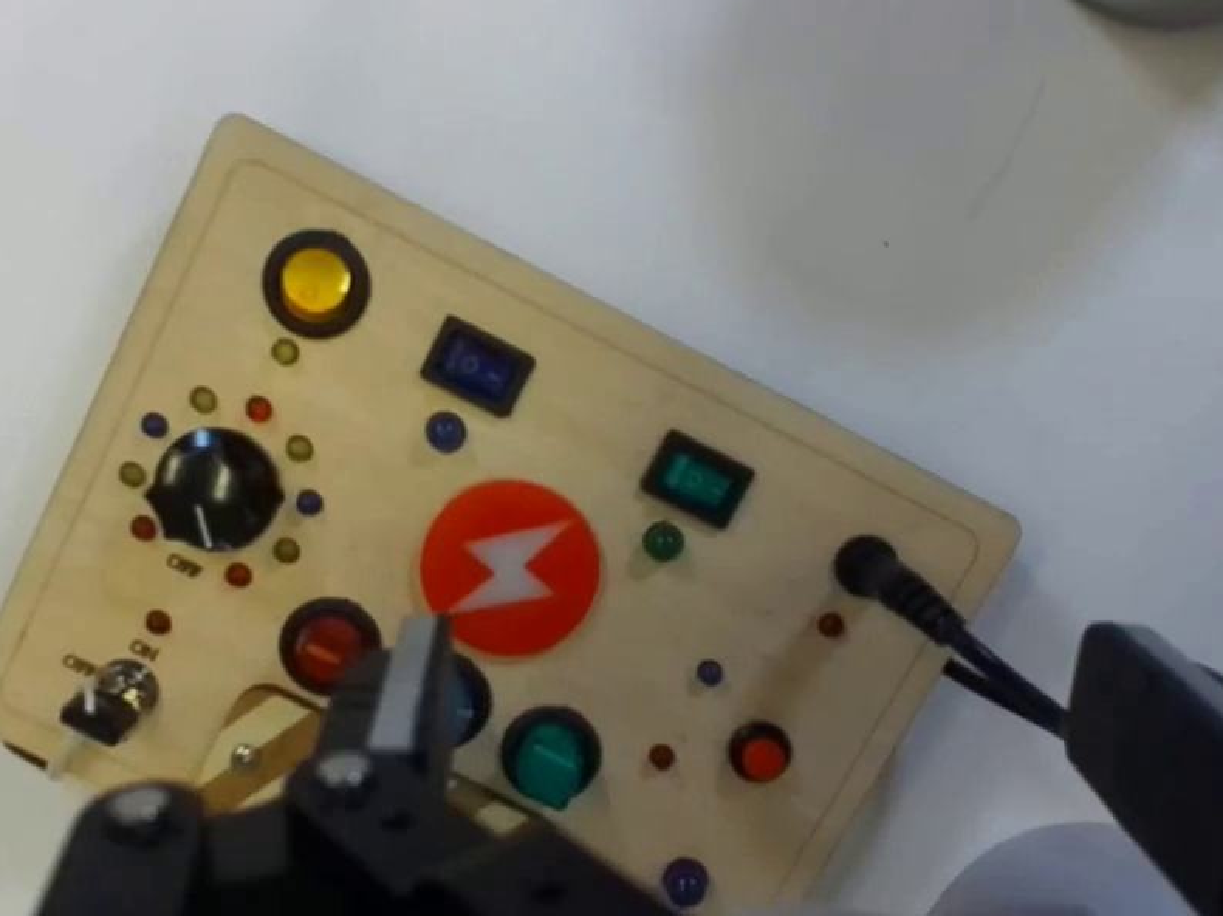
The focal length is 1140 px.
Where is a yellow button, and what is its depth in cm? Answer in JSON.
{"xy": [318, 283], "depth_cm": 23.8}
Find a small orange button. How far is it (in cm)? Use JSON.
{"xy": [762, 755], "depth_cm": 25.0}
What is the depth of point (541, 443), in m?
0.245
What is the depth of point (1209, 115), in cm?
25.7
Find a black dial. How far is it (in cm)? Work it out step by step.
Position in the image: (215, 489)
Edge pixels: (159, 462), (272, 519)
Size in the image = √((272 - 159)² + (519 - 462)²) = 127 px
Real size ≈ 2.6 cm
Distance from the camera = focal length · real size / size in the image = 1140 · 2.6 / 127 = 23.3 cm
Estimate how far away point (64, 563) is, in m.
0.251
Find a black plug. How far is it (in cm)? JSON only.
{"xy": [869, 570], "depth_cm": 24.0}
